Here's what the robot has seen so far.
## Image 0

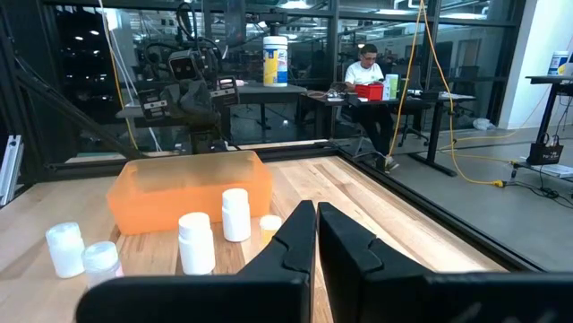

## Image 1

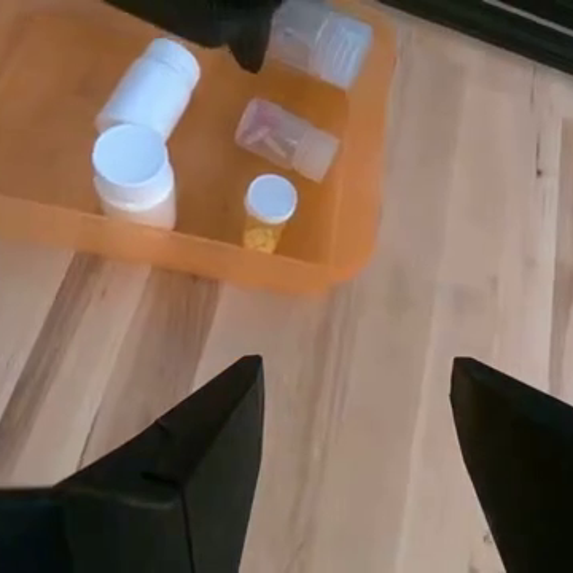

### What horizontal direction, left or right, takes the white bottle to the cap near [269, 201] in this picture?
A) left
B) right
B

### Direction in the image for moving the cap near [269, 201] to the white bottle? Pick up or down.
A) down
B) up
B

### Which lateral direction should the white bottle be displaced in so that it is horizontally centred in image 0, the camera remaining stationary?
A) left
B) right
B

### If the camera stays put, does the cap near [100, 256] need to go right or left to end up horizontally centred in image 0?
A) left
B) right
B

